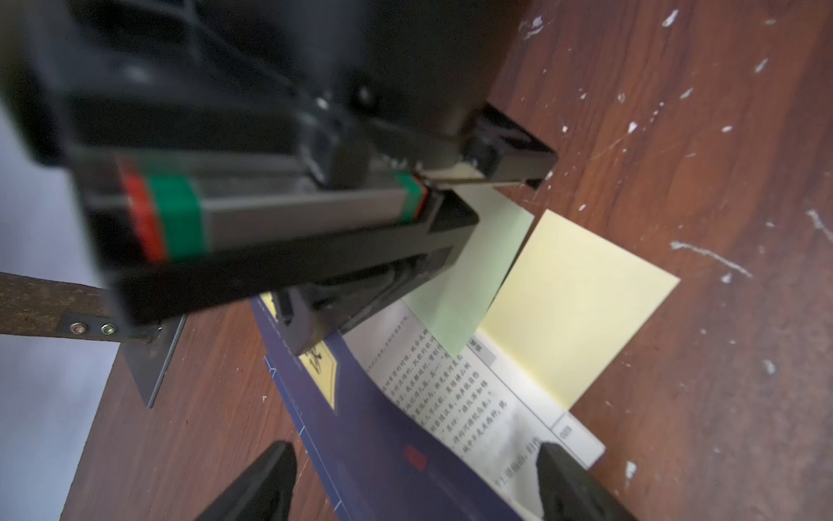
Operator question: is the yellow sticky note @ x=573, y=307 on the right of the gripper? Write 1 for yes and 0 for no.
1
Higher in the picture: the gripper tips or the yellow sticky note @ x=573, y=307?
the yellow sticky note @ x=573, y=307
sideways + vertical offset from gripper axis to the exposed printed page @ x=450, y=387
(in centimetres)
1.8 centimetres right, 3.1 centimetres down
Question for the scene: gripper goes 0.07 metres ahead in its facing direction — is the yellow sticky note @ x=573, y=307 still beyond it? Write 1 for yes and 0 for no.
0
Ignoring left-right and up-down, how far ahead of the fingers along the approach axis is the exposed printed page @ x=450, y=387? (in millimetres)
48 millimetres
